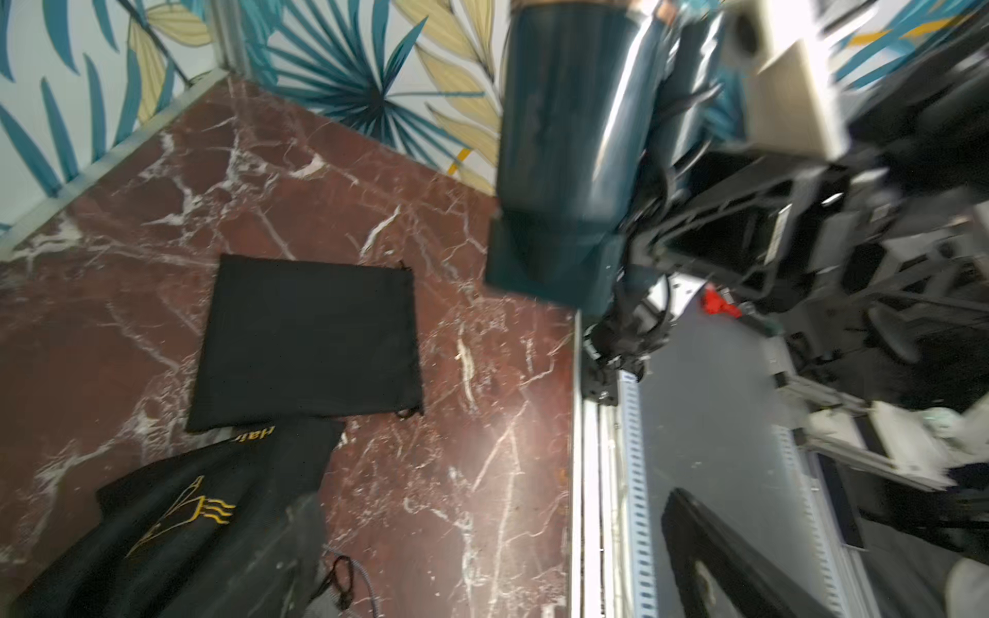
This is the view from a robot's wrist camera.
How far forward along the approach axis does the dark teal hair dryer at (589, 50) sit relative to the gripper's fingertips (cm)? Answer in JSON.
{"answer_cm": 8.9}
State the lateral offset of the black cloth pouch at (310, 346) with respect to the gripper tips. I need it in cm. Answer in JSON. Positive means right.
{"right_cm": -23.5}
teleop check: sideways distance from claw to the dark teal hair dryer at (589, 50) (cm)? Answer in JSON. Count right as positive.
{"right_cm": 3.5}
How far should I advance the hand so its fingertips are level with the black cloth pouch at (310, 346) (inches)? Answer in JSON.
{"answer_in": 12.4}
